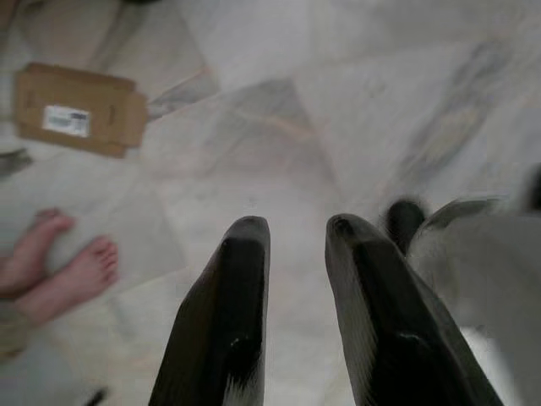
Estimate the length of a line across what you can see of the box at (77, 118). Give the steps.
Actual size ~ 16.3 cm
Edge pixels: (72, 146), (87, 72)
Size in pixels = sqrt((87 - 72)**2 + (146 - 72)**2) = 76 px
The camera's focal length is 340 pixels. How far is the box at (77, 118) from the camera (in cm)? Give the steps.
Distance from the camera = focal length * actual size / size in pixels = 340 * 16.3 / 76 = 72.9 cm
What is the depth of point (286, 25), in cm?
60.5
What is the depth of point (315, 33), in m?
0.60
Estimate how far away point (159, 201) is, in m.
0.67
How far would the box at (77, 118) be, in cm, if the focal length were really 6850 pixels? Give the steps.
Distance from the camera = focal length * actual size / size in pixels = 6850 * 16.3 / 76 = 1469.1 cm
